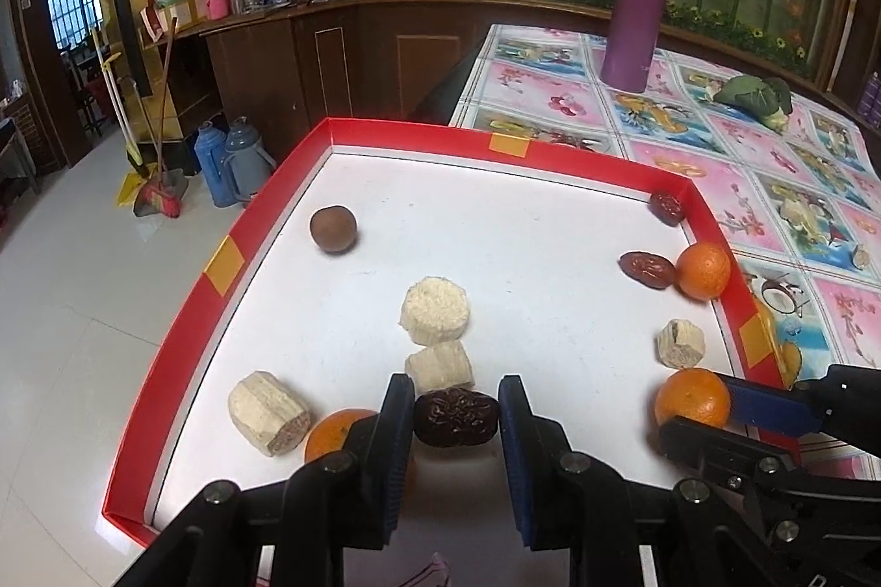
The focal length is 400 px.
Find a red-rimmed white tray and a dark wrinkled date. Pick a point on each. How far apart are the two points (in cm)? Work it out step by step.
Red-rimmed white tray: at (220, 269), depth ≈ 16.1 cm
Dark wrinkled date: at (455, 417), depth ≈ 11.5 cm
Gap across the image ≈ 11.7 cm
Depth gap = 16.1 - 11.5 = 4.6 cm
Distance = sqrt(gap across the image^2 + depth gap^2) = sqrt(11.7^2 + 4.6^2) = 12.6 cm
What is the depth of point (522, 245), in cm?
21.5
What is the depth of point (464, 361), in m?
0.139
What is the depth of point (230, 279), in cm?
16.9
